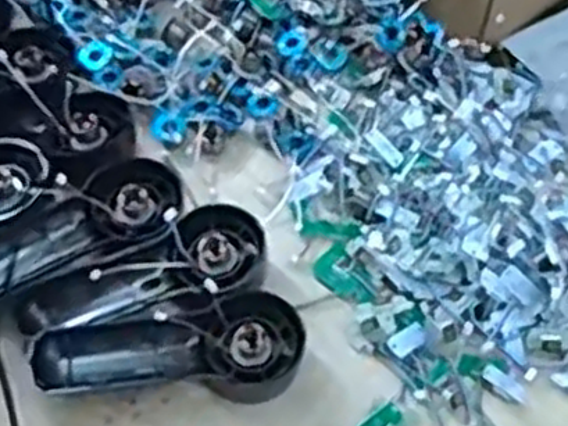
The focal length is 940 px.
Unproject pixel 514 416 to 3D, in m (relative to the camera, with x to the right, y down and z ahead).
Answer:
(0.136, 0.120, 0.547)

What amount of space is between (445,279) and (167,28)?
28.3 cm

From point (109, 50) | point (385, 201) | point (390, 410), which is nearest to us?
point (390, 410)

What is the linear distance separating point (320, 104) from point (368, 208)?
0.312 ft

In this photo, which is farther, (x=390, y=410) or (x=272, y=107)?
(x=272, y=107)

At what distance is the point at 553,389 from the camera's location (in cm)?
55.6

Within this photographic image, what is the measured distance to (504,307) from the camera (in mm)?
563

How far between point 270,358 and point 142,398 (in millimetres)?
78

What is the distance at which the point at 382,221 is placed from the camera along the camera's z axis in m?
0.601

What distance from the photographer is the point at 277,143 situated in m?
0.645

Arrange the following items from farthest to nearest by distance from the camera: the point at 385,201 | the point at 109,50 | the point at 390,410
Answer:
the point at 109,50 > the point at 385,201 > the point at 390,410

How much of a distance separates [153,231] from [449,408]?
0.208 m

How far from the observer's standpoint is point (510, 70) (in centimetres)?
68.6

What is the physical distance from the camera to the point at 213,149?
648mm

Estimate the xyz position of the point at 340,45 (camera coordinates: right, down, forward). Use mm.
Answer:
(42, -121, 684)

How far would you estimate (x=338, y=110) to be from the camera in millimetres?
661

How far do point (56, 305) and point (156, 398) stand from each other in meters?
0.081

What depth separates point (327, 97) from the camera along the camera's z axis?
668 millimetres

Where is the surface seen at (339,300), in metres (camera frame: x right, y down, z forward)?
(0.035, 0.054, 0.584)

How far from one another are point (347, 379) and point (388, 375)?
25 millimetres

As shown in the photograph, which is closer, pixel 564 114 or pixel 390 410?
pixel 390 410

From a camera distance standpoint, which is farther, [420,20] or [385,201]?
[420,20]

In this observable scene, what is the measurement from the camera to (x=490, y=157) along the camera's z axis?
25.00 inches
